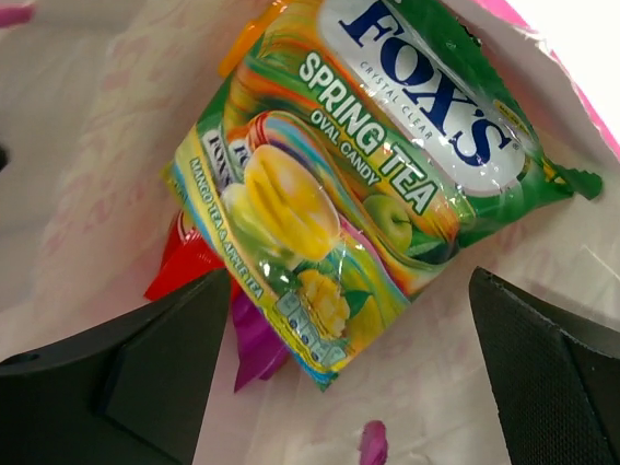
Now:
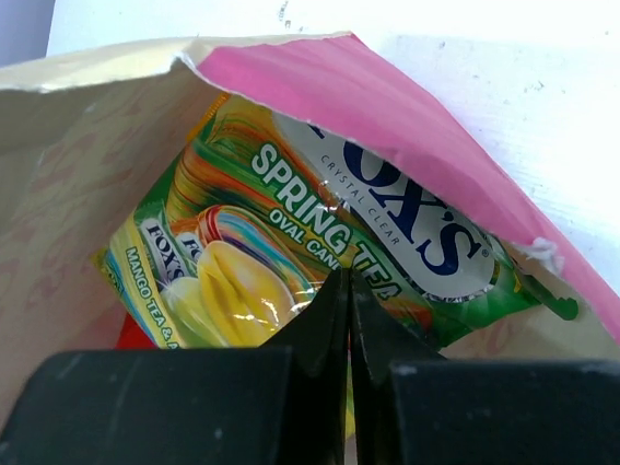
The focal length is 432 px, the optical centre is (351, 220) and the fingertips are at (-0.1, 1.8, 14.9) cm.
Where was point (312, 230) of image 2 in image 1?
[345, 131]
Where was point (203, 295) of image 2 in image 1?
[251, 200]
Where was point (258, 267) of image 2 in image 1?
[298, 170]
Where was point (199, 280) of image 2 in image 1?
[246, 186]
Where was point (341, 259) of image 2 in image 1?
[371, 160]
